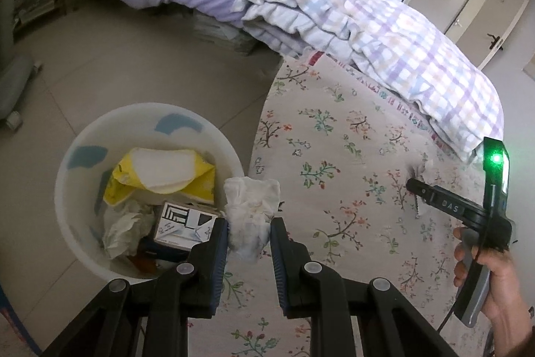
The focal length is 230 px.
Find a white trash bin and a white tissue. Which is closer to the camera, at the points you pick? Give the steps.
White trash bin: pixel (145, 125), depth ≈ 23.9 cm
White tissue: pixel (251, 207), depth ≈ 11.2 cm
Depths: 11.2 < 23.9
Closer to the camera: white tissue
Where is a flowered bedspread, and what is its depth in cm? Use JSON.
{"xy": [340, 142], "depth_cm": 26.5}
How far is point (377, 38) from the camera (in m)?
0.336
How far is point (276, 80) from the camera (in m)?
0.296
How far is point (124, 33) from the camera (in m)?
0.753
